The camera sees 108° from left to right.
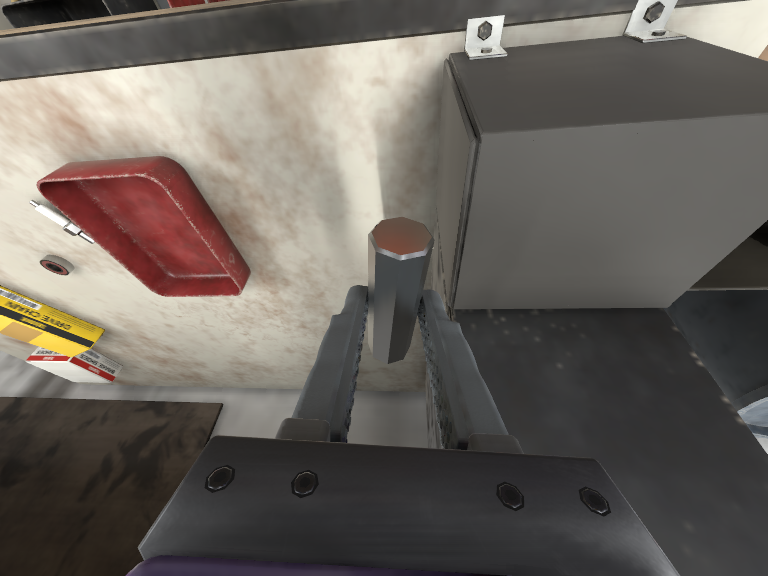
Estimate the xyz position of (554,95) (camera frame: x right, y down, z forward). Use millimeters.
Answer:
(92, -104, 152)

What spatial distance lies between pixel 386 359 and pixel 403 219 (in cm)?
9.6

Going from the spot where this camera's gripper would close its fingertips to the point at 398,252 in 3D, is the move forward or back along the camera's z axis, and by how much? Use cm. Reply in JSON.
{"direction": "back", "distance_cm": 5.1}

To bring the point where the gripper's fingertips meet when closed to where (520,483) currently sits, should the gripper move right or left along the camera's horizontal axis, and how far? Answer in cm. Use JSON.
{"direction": "right", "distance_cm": 2.0}

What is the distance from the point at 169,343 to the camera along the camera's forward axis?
674 millimetres

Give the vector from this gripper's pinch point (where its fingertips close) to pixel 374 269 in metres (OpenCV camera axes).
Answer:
(-0.010, -0.016, -0.039)

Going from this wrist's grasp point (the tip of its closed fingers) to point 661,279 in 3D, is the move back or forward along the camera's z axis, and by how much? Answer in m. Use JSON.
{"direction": "forward", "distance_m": 0.029}

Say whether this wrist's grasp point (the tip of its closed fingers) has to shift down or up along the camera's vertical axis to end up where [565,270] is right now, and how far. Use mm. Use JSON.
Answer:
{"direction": "up", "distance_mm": 19}

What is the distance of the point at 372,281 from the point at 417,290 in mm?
23

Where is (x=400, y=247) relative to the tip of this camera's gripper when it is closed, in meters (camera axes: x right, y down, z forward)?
(0.001, -0.025, -0.049)

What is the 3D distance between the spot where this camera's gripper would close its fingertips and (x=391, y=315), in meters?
0.022

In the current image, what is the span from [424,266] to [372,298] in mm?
36

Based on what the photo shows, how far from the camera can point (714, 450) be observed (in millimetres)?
162

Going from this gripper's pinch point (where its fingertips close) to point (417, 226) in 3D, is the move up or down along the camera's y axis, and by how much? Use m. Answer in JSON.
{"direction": "up", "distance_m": 0.036}

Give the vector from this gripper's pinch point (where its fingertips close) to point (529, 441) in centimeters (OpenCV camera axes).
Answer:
(8.4, 8.7, 0.5)

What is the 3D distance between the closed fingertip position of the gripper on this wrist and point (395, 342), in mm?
26

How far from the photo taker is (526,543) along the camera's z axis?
1.74 inches

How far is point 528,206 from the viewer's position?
0.158m

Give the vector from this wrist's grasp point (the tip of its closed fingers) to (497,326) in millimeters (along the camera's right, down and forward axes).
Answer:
(86, 24, 59)

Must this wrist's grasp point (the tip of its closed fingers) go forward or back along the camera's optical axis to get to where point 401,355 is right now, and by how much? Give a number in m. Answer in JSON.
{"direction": "forward", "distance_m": 0.019}
